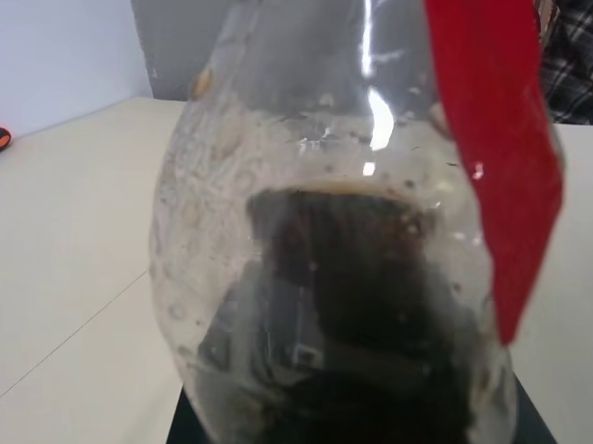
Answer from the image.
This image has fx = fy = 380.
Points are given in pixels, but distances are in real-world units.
point-to-point distance the spot at pixel column 564, row 374–the spot at pixel column 11, row 337:
11.9 inches
point-to-point distance the spot at pixel column 53, row 319–the spot at pixel column 93, row 294:
1.0 inches
point-to-point distance the spot at pixel column 590, row 348–the spot at pixel column 22, row 438:
10.8 inches
depth gap the spot at pixel column 53, row 319 vs the spot at pixel column 564, row 374:
2.2 inches
